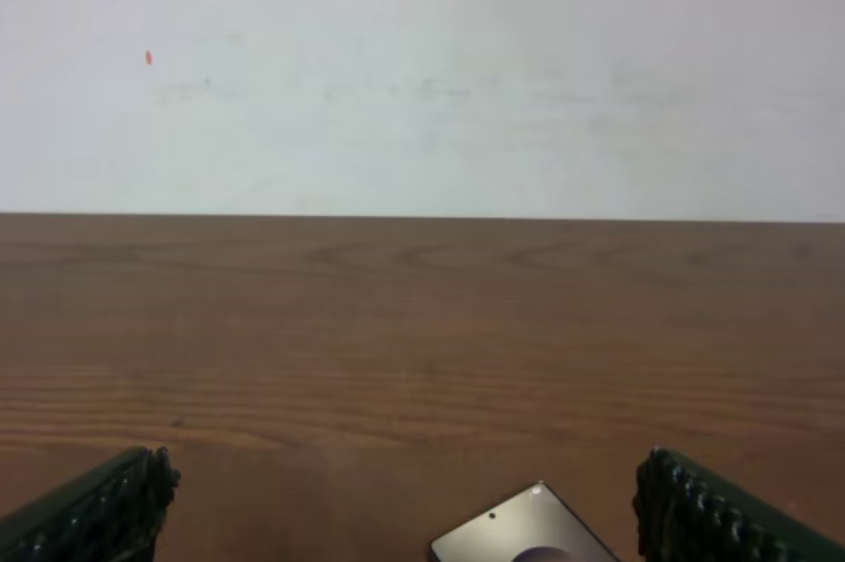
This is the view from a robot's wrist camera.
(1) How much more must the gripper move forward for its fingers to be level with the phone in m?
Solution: about 0.105 m
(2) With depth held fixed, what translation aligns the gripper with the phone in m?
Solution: right: 0.059 m and down: 0.150 m
